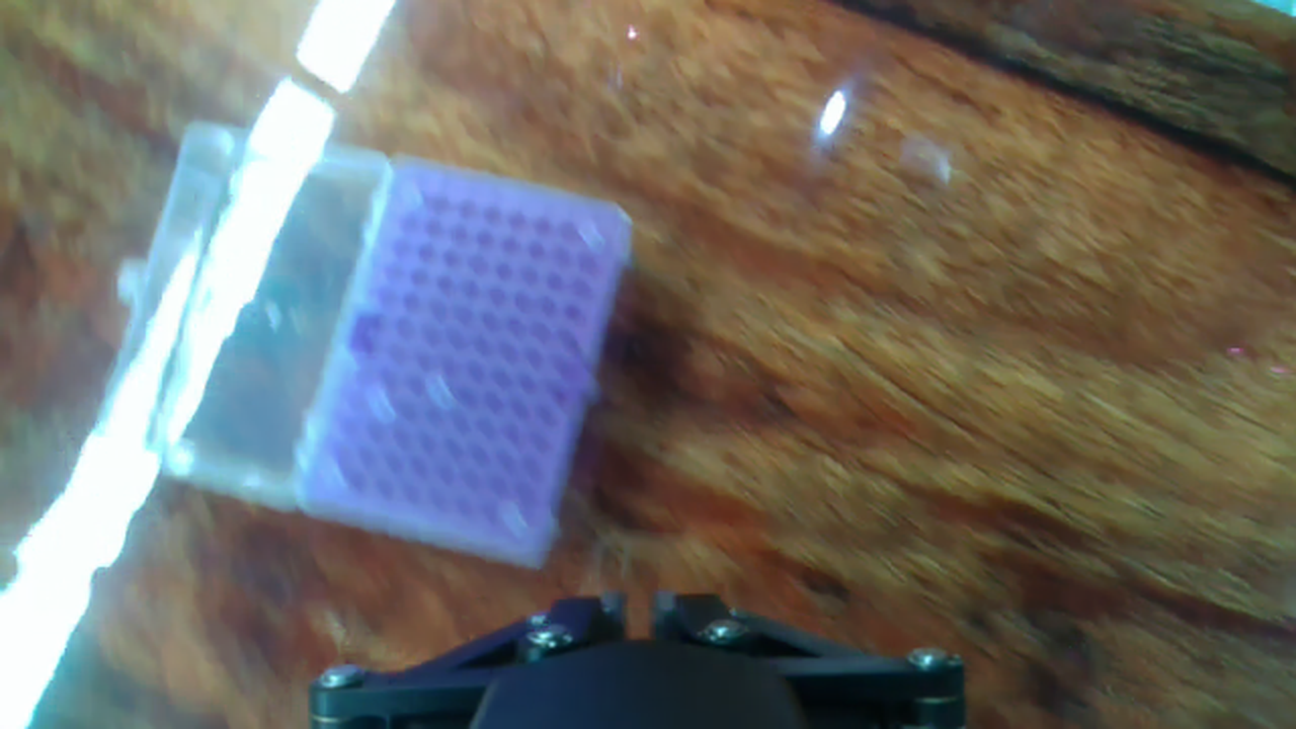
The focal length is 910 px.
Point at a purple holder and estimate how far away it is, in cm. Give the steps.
Position in the image: (456, 393)
Edges: (419, 539), (510, 180)
Span in pixels = sqrt((510 - 419)**2 + (539 - 180)**2) = 370 px
Physical span ~ 12.3 cm
Depth = focal length * physical span / span in pixels = 910 * 12.3 / 370 = 30.3 cm
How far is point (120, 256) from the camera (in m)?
0.358
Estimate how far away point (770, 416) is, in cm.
34.2
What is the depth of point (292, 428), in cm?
34.7
